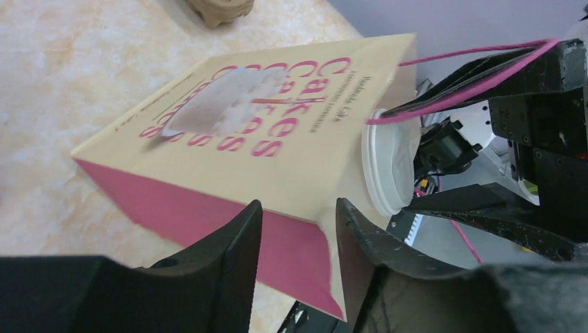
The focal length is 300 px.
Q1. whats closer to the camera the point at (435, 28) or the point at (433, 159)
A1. the point at (433, 159)

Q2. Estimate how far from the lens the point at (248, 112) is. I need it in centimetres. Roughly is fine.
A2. around 25 centimeters

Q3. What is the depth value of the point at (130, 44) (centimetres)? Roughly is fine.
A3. around 44 centimeters

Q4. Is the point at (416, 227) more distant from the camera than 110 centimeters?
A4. no

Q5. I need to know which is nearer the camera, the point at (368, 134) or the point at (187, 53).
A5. the point at (368, 134)

